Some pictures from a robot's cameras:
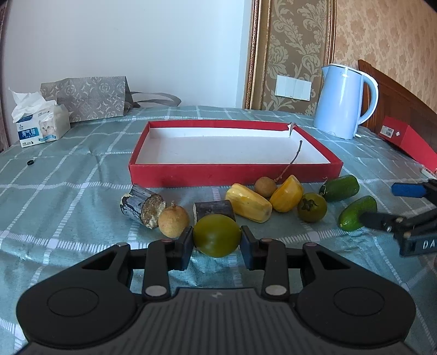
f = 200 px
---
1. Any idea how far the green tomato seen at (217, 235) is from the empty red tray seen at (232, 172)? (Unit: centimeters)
Somewhere around 12.9 cm.
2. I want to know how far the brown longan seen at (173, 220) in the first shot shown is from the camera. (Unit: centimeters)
The depth is 17.5 cm.
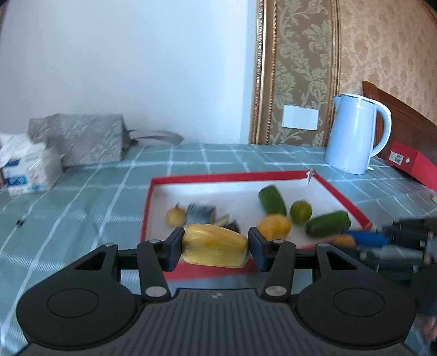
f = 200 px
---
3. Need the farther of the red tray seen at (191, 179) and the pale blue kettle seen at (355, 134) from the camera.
the pale blue kettle
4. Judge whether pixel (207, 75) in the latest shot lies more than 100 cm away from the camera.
nope
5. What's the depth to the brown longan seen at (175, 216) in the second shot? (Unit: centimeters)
It's roughly 25.9 cm from the lens.
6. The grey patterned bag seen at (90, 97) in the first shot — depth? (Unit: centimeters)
The camera is 45.8 cm from the grey patterned bag seen at (90, 97) in the first shot.
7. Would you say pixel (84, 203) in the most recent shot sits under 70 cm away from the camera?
yep
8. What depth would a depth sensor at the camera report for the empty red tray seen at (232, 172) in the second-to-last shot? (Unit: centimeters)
It's about 25.0 cm away.
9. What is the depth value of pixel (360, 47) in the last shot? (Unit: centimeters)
Depth: 68.3 cm.
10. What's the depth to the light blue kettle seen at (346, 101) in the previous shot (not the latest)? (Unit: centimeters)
Its depth is about 50.2 cm.
